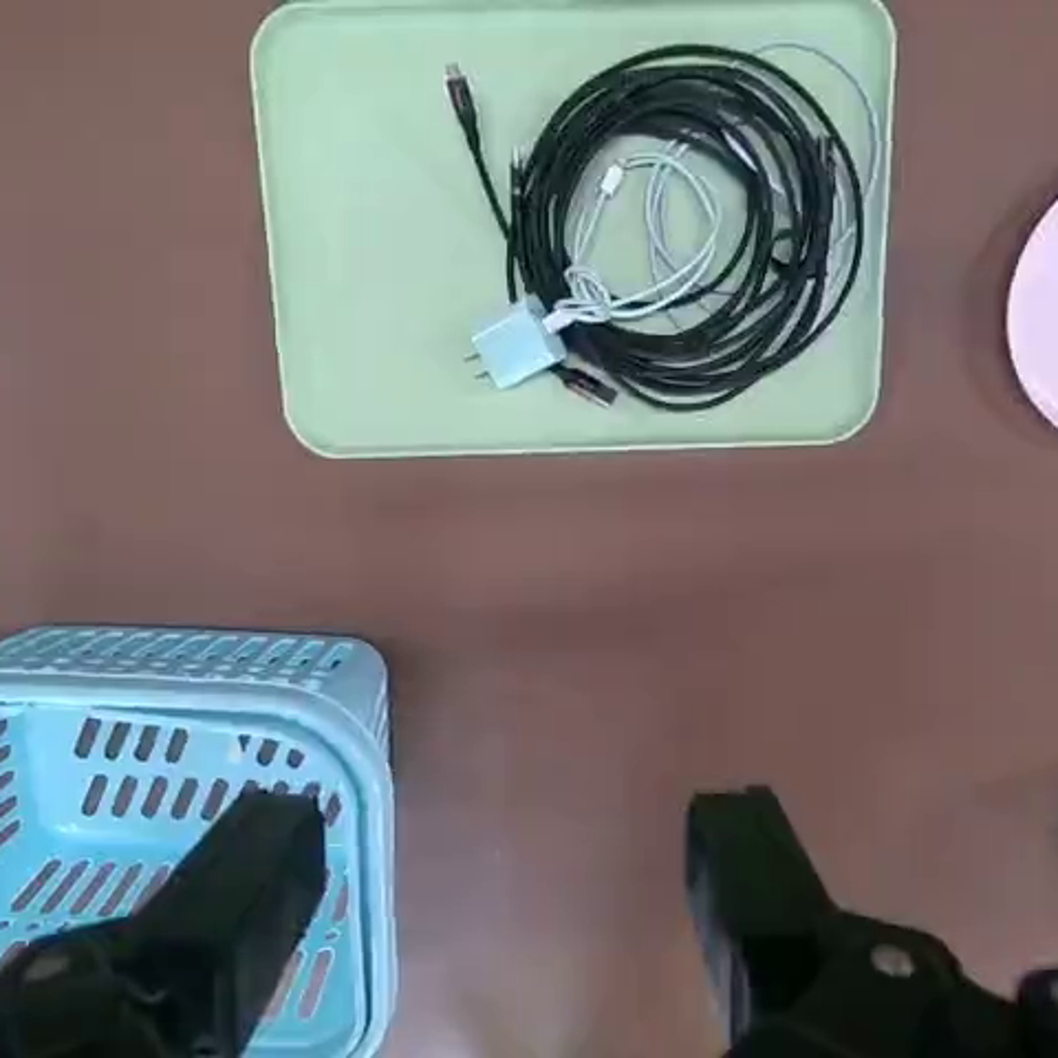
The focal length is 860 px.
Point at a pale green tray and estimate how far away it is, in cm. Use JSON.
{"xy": [382, 263], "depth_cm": 53.0}
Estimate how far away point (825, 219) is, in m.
0.50
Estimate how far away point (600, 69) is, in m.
0.50
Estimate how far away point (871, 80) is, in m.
0.50
